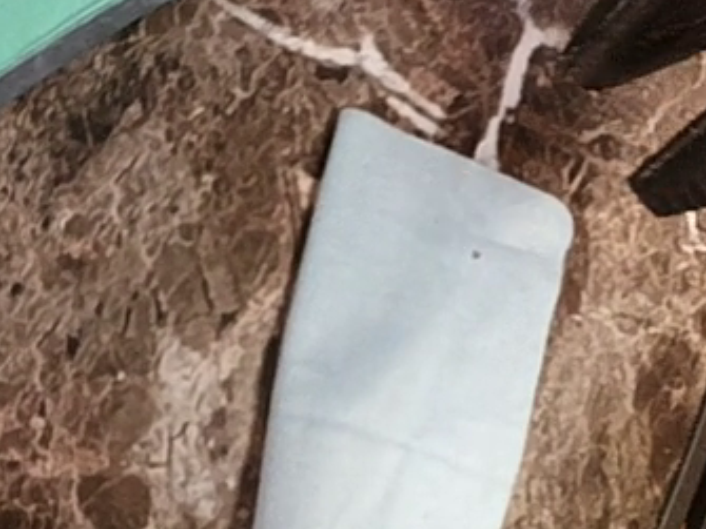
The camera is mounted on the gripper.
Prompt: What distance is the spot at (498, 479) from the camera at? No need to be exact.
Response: 17 cm

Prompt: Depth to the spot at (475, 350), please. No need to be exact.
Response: 17 cm

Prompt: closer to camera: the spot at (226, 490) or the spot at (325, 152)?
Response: The spot at (226, 490)

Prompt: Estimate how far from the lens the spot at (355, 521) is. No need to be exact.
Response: 15 cm

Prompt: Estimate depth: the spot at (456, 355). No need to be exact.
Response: 17 cm

